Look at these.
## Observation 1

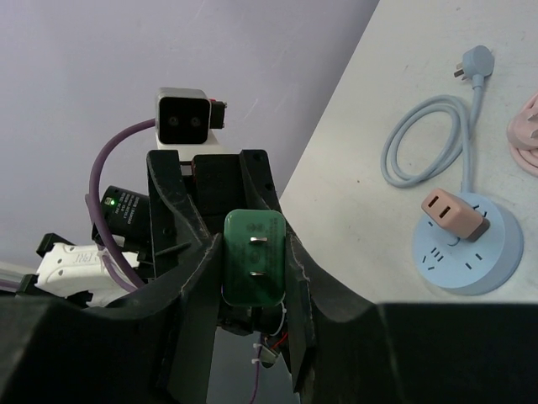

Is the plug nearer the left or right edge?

right

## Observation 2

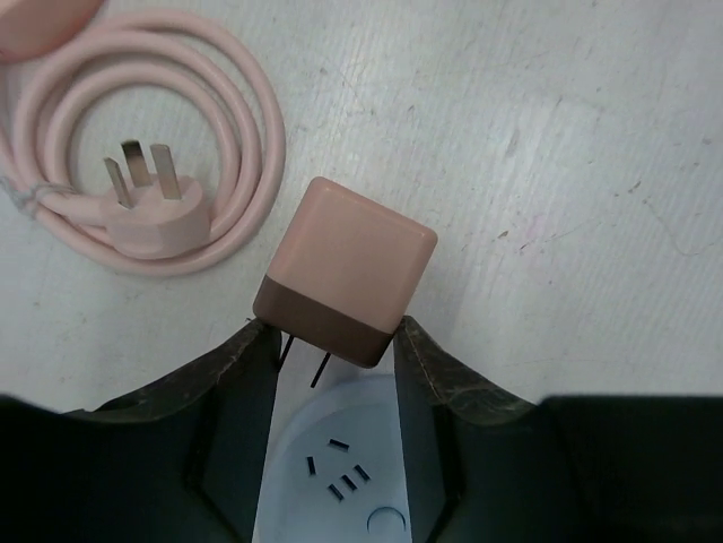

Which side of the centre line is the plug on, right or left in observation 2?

left

